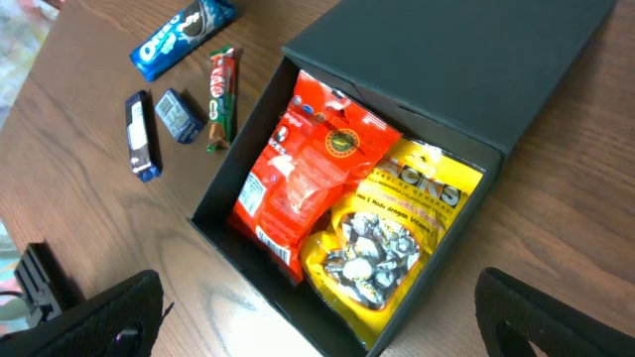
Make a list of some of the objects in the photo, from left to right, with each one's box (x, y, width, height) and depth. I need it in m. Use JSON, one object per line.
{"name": "small dark blue packet", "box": [126, 90, 35, 92], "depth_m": 0.441}
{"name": "small dark blue packet", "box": [130, 0, 105, 81], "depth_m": 0.421}
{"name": "small dark blue packet", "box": [155, 88, 49, 56], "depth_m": 0.417}
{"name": "black cardboard box", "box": [192, 0, 422, 356], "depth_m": 0.229}
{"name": "red green candy wrapper", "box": [207, 46, 28, 107], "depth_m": 0.399}
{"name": "red snack bag", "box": [233, 71, 168, 212], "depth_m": 0.275}
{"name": "yellow snack bag", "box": [301, 139, 181, 210], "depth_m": 0.257}

